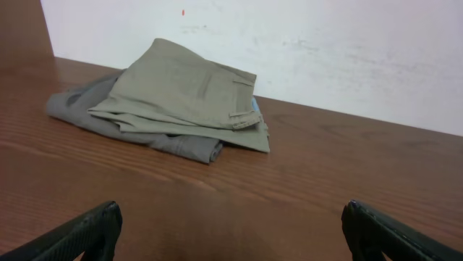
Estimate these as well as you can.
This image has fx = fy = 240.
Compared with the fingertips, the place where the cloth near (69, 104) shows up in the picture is higher.
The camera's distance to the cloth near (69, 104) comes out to 15.4 inches.
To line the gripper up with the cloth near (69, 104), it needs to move 10.8 inches to the left.
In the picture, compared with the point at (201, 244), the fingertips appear higher.
